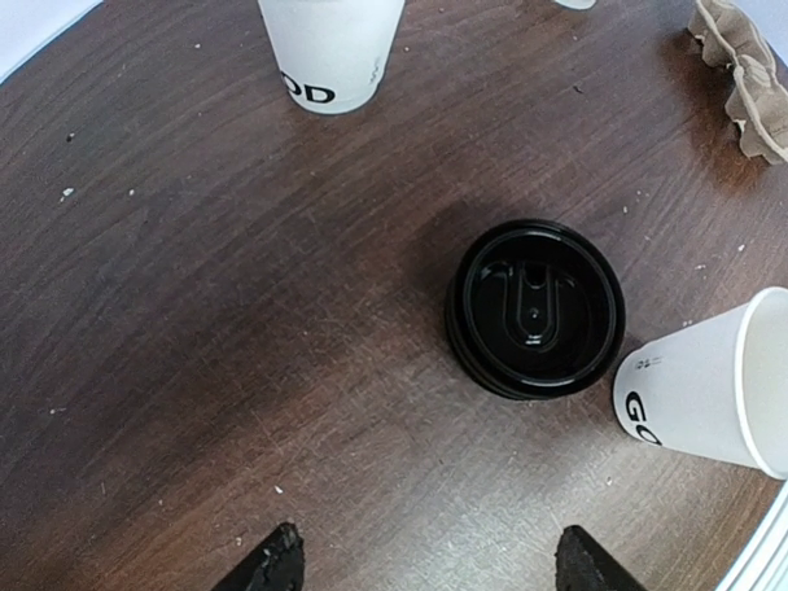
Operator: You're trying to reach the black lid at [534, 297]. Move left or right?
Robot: Right
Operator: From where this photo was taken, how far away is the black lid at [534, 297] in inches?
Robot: 8.6in
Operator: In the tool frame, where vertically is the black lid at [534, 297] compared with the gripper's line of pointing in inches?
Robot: Up 0.3in
